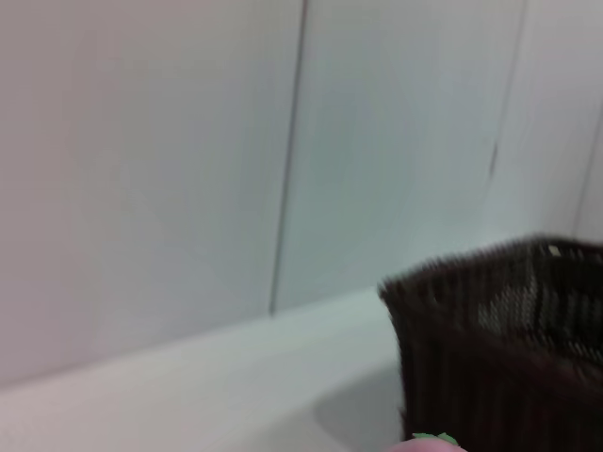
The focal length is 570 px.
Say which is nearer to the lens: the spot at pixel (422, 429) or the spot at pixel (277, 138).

The spot at pixel (422, 429).

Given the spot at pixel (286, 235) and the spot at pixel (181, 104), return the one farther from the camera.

The spot at pixel (286, 235).

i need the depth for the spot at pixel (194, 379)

About 49.9 centimetres.

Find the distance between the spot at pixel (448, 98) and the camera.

About 71.0 centimetres.

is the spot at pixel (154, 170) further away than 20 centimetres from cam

Yes.

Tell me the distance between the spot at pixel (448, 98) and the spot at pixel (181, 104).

About 37.1 centimetres.

